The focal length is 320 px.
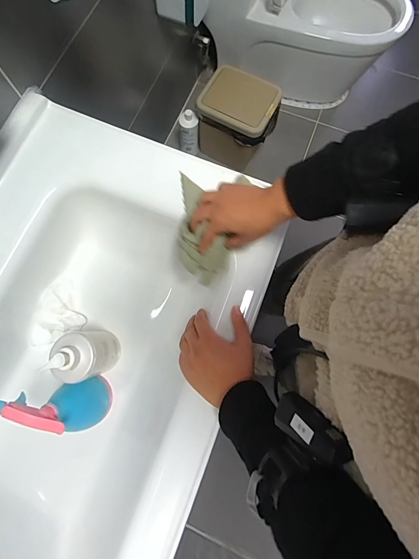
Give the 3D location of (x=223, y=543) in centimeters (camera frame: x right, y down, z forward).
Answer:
(3.2, 80.5, 117.6)

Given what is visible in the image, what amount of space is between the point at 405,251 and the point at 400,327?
1.97 inches

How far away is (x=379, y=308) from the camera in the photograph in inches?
7.61

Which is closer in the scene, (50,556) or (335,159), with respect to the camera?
(335,159)

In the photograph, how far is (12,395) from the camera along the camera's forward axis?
597 mm

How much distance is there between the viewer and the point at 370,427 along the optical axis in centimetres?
19.9

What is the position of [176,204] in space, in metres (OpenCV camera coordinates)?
(-0.057, -0.130, 0.528)

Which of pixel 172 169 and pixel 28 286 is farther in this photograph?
pixel 28 286

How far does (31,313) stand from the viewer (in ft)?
1.96

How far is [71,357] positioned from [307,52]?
4.320ft

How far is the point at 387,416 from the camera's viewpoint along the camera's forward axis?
188 mm

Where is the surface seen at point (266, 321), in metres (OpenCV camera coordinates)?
(0.187, 0.130, 1.179)

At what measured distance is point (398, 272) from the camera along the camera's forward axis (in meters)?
0.20

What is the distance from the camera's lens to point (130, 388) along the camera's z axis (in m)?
0.67

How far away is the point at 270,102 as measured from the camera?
106.4 centimetres

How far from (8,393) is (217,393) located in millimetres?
409

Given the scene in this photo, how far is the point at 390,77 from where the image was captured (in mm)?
1576

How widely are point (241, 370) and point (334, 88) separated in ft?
4.59

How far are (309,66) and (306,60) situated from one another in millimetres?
36

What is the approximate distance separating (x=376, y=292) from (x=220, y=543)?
4.146ft

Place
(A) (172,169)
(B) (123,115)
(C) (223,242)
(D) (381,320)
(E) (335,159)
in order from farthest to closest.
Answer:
(B) (123,115) → (A) (172,169) → (C) (223,242) → (E) (335,159) → (D) (381,320)

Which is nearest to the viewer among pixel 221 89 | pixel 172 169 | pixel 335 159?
pixel 335 159

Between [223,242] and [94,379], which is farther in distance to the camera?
[94,379]
